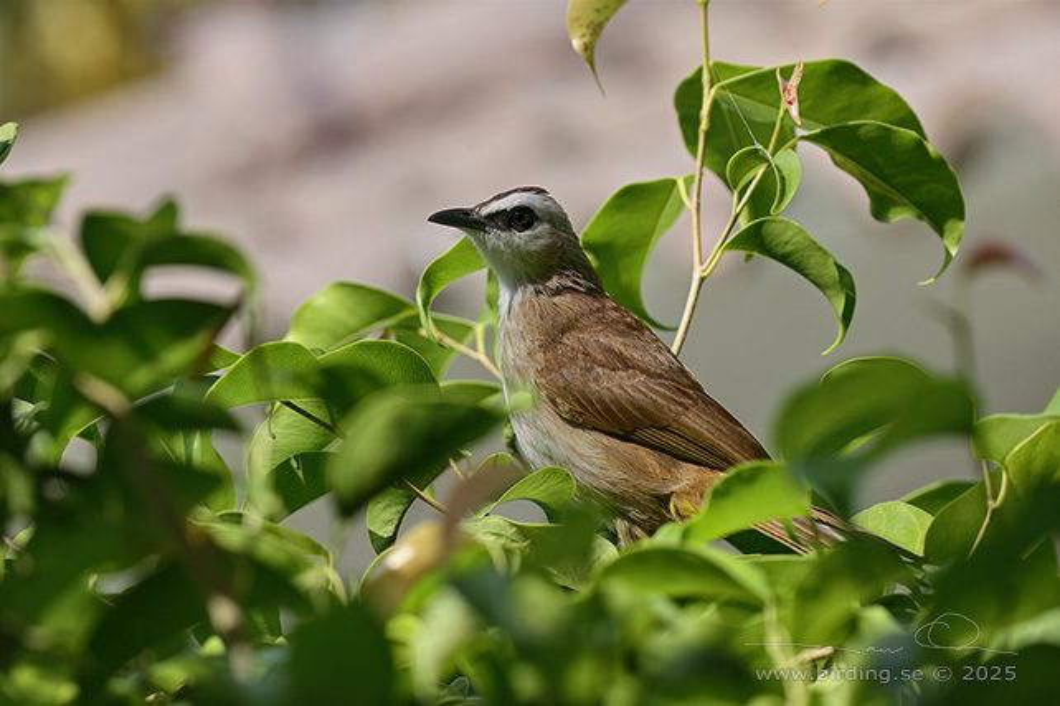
Question: What's the range from the camera to the green leaf at pixel <763, 106>?
Answer: Around 500 mm

Question: Less than 190 mm from the camera: is that where the surface at <829, 396> is? (Y/N)
Answer: N

Question: What's the 3D distance the green leaf at pixel <763, 106> to the surface at <829, 396>?
Answer: Around 185 mm

Question: Estimate the camera's range to the surface at <402, 569>.
Answer: Around 348 mm

